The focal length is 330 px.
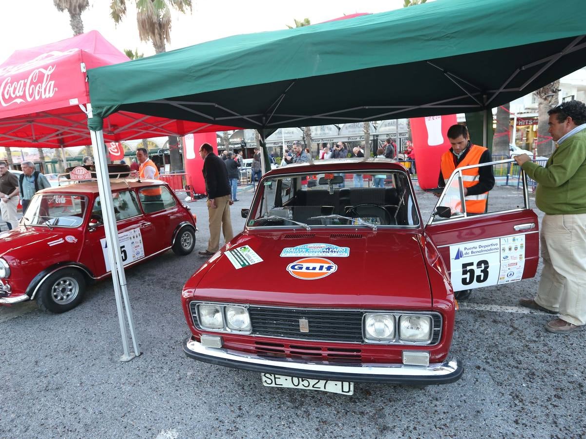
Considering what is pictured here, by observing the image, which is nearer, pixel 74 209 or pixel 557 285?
pixel 557 285

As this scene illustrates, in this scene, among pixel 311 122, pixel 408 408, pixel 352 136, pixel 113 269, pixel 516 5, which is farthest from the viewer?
pixel 352 136

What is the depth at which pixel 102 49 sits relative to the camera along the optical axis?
4.72 metres

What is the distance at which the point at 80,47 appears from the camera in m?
4.71

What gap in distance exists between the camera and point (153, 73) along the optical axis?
2.67m

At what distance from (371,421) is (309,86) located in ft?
12.9

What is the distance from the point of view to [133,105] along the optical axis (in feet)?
11.6

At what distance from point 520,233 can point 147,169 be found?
7.68m

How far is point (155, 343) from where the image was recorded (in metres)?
3.37

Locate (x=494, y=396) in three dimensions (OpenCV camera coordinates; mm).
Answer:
(1458, 1286, 2508)

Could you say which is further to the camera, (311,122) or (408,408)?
(311,122)

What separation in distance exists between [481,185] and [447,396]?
85.1 inches

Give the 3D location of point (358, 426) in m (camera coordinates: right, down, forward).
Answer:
(0.44, 1.40, 2.28)

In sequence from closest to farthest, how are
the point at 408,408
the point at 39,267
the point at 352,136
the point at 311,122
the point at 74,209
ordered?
the point at 408,408 → the point at 39,267 → the point at 74,209 → the point at 311,122 → the point at 352,136

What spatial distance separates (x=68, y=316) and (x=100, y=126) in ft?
8.46

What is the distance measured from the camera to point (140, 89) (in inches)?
107

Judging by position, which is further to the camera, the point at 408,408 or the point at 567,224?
the point at 567,224

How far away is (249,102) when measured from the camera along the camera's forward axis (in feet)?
17.0

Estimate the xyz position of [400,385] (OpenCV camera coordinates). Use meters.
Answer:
(0.85, 1.32, 2.71)

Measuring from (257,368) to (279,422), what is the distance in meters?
0.49

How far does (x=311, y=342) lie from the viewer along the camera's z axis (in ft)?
7.02

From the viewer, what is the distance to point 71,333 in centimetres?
365

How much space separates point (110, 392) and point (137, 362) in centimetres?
41
